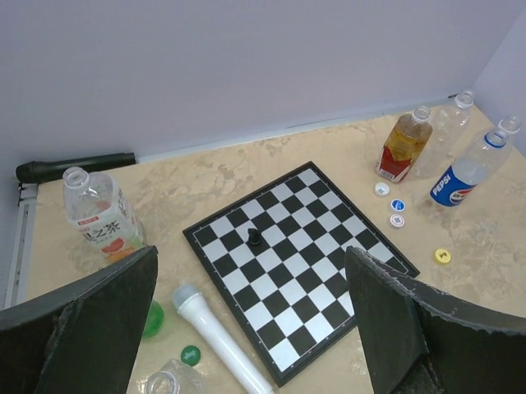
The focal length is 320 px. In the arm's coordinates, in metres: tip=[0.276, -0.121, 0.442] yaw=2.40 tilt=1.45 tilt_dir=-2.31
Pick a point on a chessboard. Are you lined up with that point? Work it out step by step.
Chessboard: at (282, 285)
Going straight down, the gripper lands at: (255, 369)
Offset right in the picture ≈ 0.045 m
Offset up in the picture ≈ 0.133 m
Picture right, in the arm's axes = (cos(yaw), sin(yaw)) = (cos(2.40), sin(2.40)) = (-0.737, 0.675)
Picture up, in the arm's axes = (-sin(yaw), cos(yaw)) = (-0.675, -0.737)
Move = offset right × picture right + offset up × picture up = 0.045 × (-0.737, 0.675) + 0.133 × (-0.675, -0.737) = (-0.123, -0.068) m
Target = tip + move = (0.276, -0.121) + (-0.123, -0.068) = (0.153, -0.189) m
Length of the move = √((-0.123)² + (-0.068)²) = 0.141 m
Lined up (within 0.02 m)? 0.141 ≥ 0.02, so no
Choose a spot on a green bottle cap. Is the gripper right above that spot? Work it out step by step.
Green bottle cap: at (191, 355)
Going straight down, the gripper lands at: (255, 369)
Offset right in the picture ≈ -0.101 m
Offset up in the picture ≈ 0.023 m
Picture right, in the arm's axes = (cos(yaw), sin(yaw)) = (cos(2.40), sin(2.40)) = (-0.737, 0.675)
Picture up, in the arm's axes = (-sin(yaw), cos(yaw)) = (-0.675, -0.737)
Move = offset right × picture right + offset up × picture up = -0.101 × (-0.737, 0.675) + 0.023 × (-0.675, -0.737) = (0.059, -0.085) m
Target = tip + move = (0.276, -0.121) + (0.059, -0.085) = (0.335, -0.206) m
Length of the move = √(0.059² + (-0.085)²) = 0.103 m
Lined up (within 0.02 m)? 0.103 ≥ 0.02, so no
